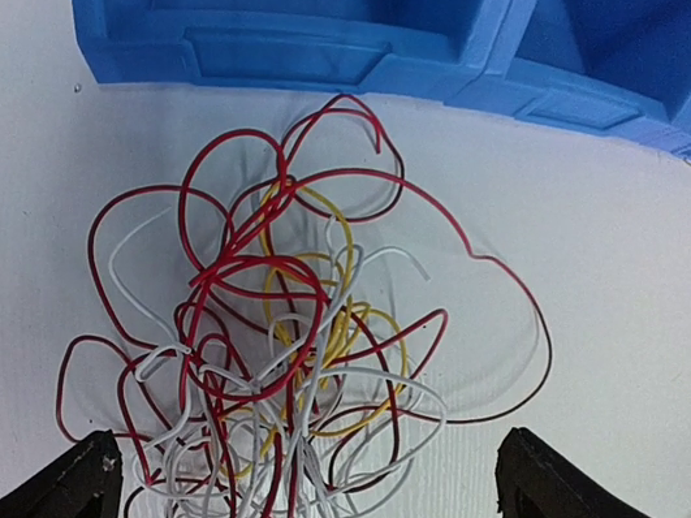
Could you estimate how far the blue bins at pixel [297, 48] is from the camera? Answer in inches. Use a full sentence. The estimated depth of the blue bins at pixel [297, 48] from the camera is 5.7in.
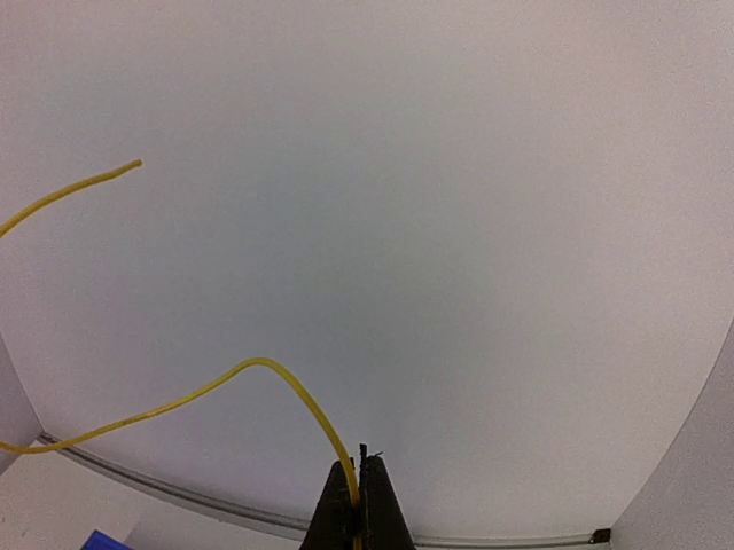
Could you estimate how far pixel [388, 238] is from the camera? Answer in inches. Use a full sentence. The estimated depth of pixel [388, 238] from the camera is 14.4in.
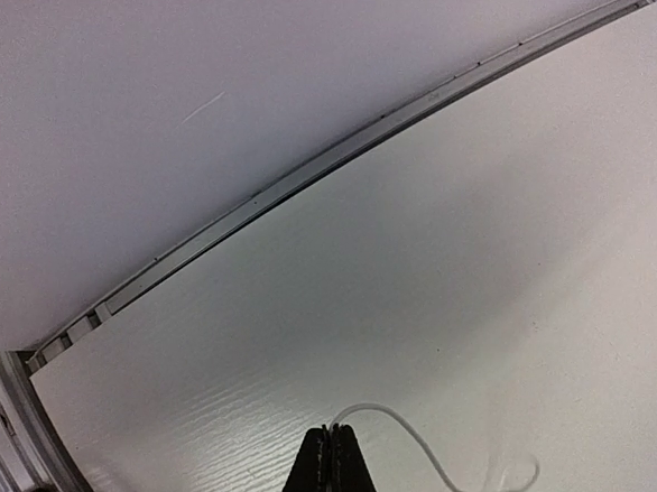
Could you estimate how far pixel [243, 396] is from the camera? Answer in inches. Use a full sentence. The estimated depth of pixel [243, 396] from the camera is 7.5in.
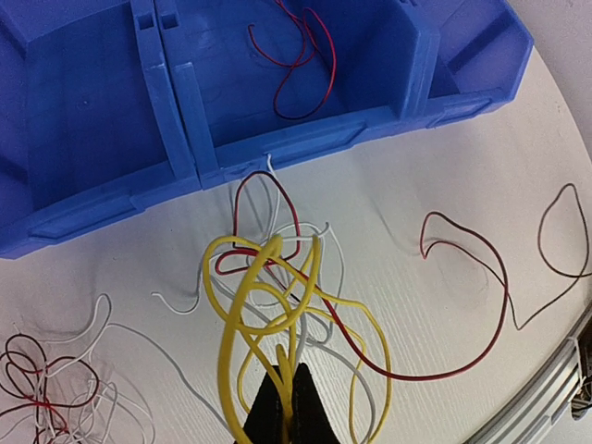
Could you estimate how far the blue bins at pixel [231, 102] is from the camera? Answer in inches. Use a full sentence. The estimated depth of the blue bins at pixel [231, 102] from the camera is 9.5in.
